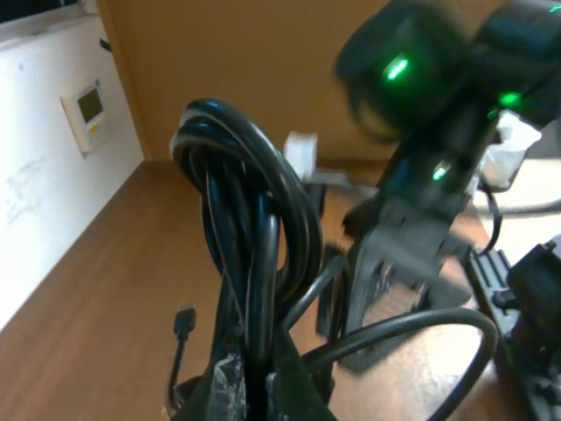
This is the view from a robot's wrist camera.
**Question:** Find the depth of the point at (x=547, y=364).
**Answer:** Maybe 45.2 cm.

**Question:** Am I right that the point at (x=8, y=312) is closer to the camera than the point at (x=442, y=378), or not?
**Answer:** no

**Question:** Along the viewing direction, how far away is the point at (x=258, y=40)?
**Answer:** It's roughly 83.8 cm from the lens.

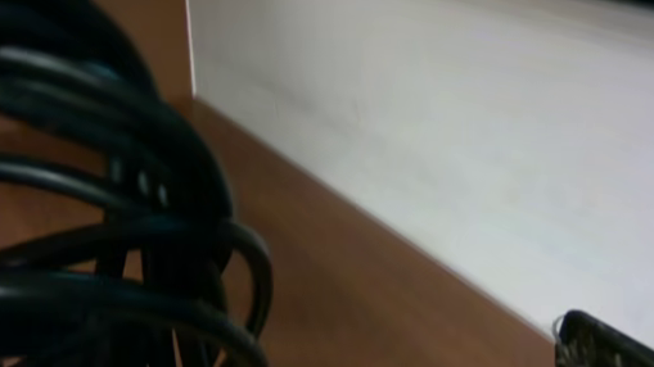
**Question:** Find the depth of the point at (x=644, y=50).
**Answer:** Maybe 37.5 cm.

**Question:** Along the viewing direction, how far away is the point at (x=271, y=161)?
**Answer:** It's roughly 83.4 cm from the lens.

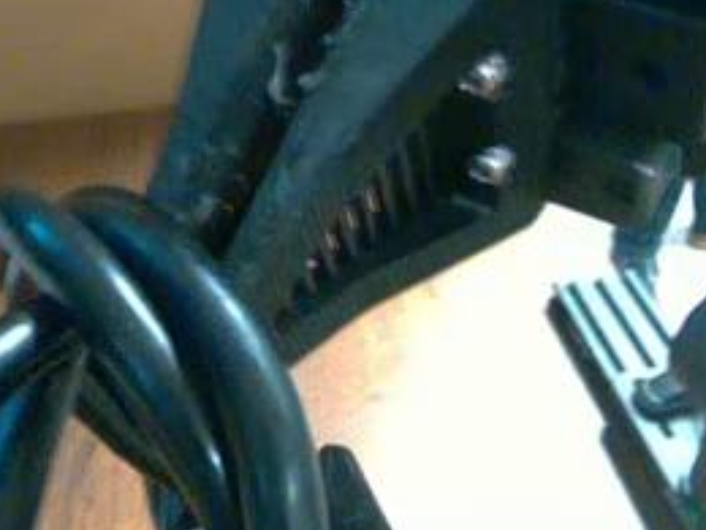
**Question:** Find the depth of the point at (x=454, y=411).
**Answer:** Maybe 57.3 cm.

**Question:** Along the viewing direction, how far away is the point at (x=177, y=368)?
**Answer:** It's roughly 7.7 cm from the lens.

